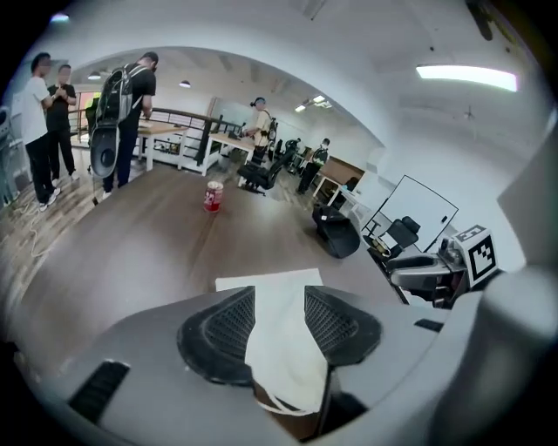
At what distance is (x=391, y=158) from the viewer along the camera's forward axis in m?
2.293

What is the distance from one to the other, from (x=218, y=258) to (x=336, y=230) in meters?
0.518

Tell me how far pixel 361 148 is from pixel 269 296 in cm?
444.4

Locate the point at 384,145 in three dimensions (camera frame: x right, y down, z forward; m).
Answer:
(2.338, -1.727, 2.227)

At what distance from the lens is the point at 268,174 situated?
1.823 metres

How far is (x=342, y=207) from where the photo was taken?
11.432ft

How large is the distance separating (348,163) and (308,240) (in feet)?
13.663

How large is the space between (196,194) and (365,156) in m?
4.117

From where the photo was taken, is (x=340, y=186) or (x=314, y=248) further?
(x=340, y=186)

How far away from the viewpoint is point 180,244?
0.884 ft

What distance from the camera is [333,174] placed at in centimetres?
419.5

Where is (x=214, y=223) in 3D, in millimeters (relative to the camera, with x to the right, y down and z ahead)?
(-200, 4, 373)

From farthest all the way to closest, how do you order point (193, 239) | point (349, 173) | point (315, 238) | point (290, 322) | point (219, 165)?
point (349, 173) → point (219, 165) → point (315, 238) → point (193, 239) → point (290, 322)

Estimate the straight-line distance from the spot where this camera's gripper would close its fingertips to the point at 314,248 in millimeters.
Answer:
403

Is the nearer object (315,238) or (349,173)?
(315,238)

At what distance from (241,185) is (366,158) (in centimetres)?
332.9

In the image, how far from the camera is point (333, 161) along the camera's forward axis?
426.2 cm

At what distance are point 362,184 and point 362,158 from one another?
2.802ft

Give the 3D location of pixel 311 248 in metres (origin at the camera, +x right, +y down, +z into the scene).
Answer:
(0.119, 0.101, 0.486)

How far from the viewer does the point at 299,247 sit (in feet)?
1.512

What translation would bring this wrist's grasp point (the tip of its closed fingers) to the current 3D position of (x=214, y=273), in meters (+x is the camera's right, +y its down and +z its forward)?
(-0.150, 0.060, 0.150)

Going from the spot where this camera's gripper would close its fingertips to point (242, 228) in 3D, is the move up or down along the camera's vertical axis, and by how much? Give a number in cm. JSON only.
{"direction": "up", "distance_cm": 3.2}

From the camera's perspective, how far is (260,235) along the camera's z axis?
42.2 centimetres

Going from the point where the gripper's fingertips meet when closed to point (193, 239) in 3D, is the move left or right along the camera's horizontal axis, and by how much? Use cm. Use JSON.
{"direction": "left", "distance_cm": 22.8}

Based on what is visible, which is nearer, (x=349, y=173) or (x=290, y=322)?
(x=290, y=322)

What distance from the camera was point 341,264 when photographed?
483mm

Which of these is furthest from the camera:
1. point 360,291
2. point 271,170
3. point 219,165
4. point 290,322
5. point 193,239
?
point 219,165
